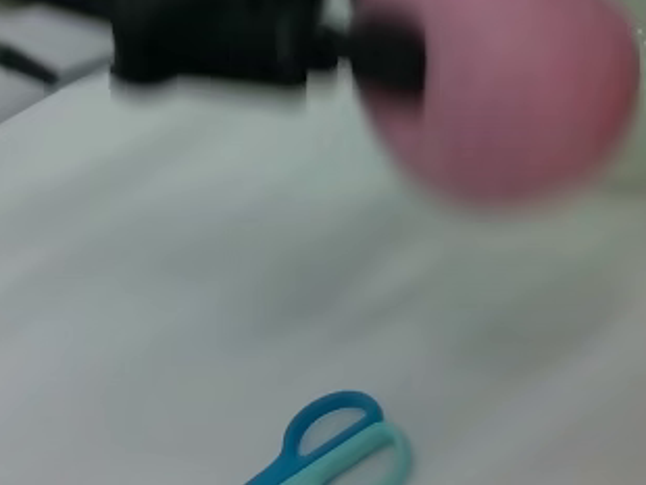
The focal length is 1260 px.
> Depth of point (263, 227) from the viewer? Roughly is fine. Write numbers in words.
Fifty-seven centimetres
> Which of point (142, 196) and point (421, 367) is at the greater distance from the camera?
Point (142, 196)
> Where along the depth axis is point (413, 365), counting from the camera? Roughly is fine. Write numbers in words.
Forty-four centimetres
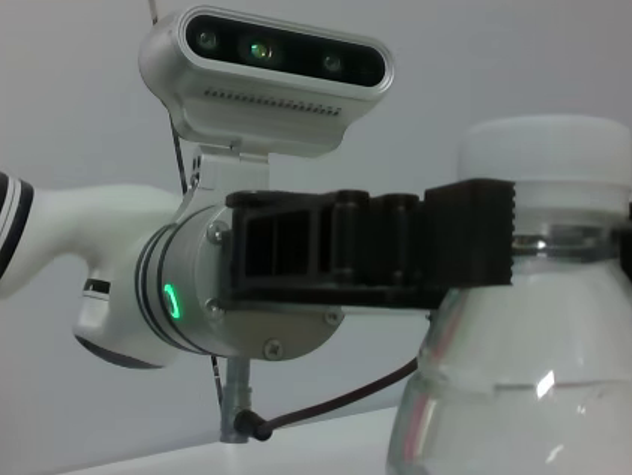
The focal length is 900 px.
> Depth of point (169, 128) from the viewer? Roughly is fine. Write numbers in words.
Seventy-three centimetres
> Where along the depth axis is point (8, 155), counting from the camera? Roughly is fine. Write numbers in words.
Seventy centimetres
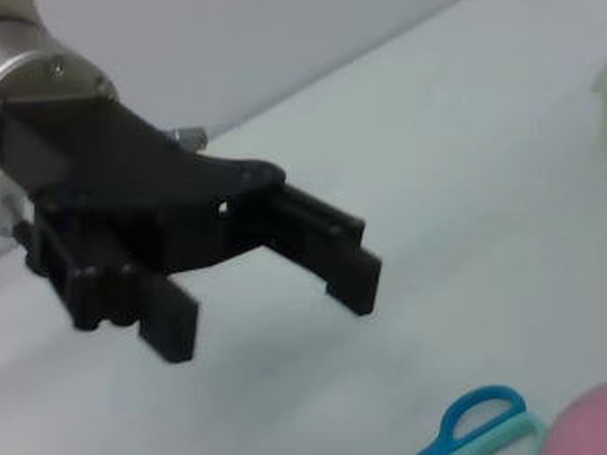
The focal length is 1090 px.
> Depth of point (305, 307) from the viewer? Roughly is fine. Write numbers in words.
Fifty-seven centimetres
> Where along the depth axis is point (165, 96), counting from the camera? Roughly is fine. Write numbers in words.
Eighty-seven centimetres
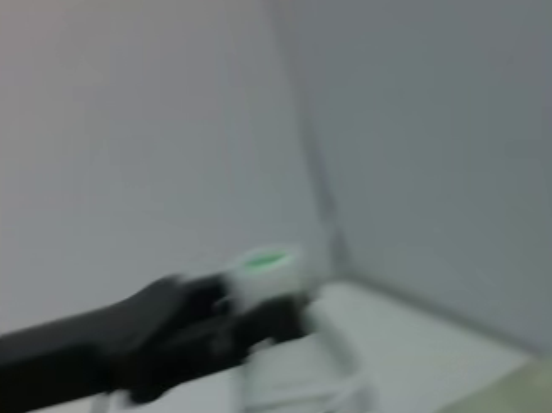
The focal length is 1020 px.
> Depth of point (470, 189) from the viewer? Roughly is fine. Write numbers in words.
Seventy centimetres
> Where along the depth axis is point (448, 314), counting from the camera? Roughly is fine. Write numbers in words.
Seventy-eight centimetres
